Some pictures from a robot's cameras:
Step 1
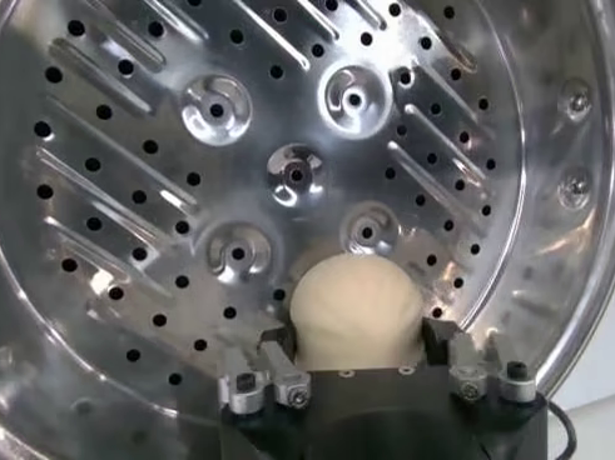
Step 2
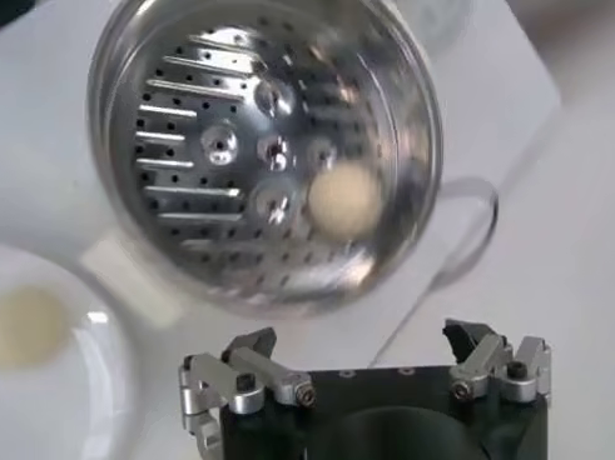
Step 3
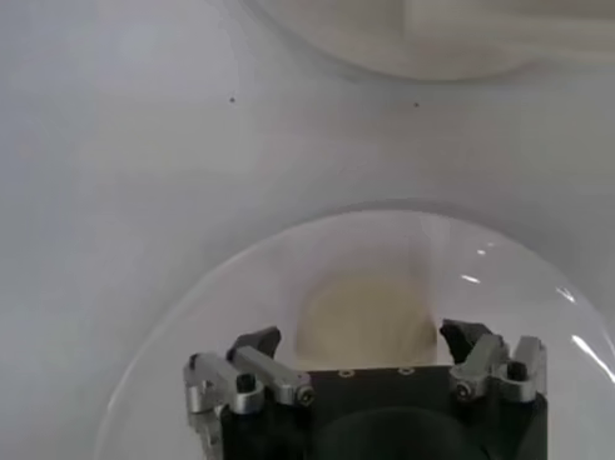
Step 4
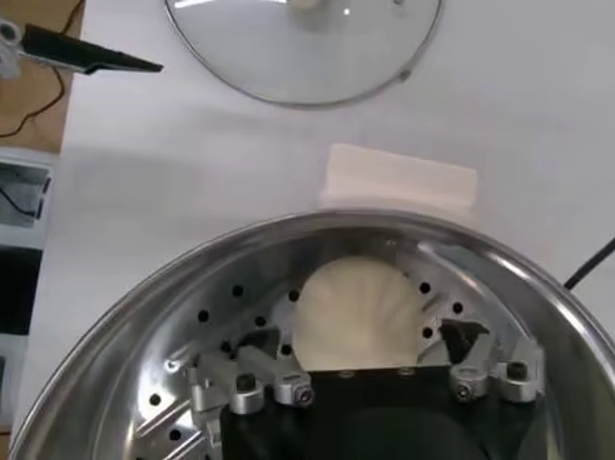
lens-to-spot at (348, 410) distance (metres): 0.138
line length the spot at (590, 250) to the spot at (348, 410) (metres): 0.388
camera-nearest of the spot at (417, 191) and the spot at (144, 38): spot at (417, 191)
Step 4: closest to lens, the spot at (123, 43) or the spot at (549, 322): spot at (549, 322)
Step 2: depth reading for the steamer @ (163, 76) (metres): 0.373
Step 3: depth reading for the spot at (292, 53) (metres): 0.247
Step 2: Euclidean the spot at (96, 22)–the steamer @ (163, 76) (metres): 0.186
